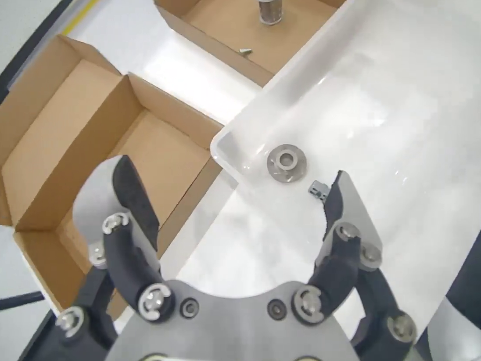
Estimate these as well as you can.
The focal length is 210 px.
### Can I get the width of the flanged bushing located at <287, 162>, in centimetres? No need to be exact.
I'd put it at 5 centimetres.

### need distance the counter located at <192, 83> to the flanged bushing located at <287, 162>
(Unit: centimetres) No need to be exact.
It comes to 22 centimetres.

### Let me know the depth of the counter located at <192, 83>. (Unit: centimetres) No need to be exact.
Close to 38 centimetres.

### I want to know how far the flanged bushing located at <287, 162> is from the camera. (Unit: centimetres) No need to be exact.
The flanged bushing located at <287, 162> sits about 30 centimetres away.

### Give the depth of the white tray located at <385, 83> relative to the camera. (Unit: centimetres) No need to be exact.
It's roughly 30 centimetres from the lens.

